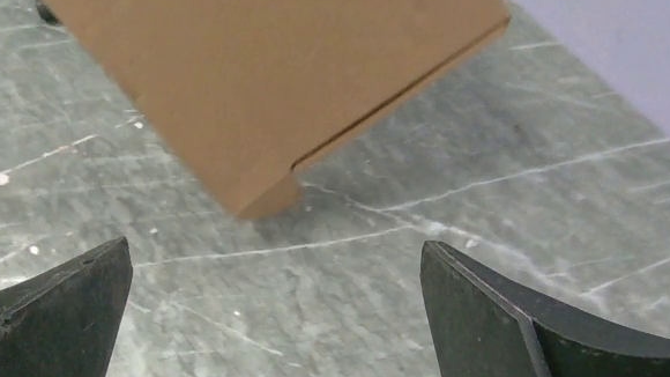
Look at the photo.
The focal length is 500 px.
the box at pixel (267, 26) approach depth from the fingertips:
0.201 m
